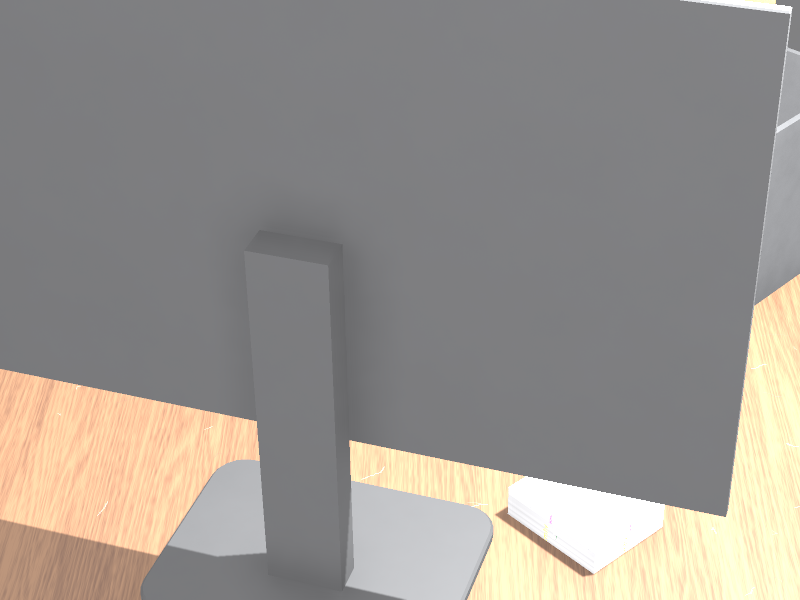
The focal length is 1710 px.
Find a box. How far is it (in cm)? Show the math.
Position in the image: (583, 519)
Edges: (509, 514), (640, 541)
Span in pixels = √((640 − 509)² + (541 − 514)²) = 134 px
Real span ≈ 9.8 cm
Distance from the camera = focal length × real span ÷ span in pixels = 1710 × 9.8 ÷ 134 = 125.1 cm
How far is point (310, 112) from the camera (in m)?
1.006
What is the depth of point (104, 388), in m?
1.186
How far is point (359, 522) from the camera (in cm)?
124.1
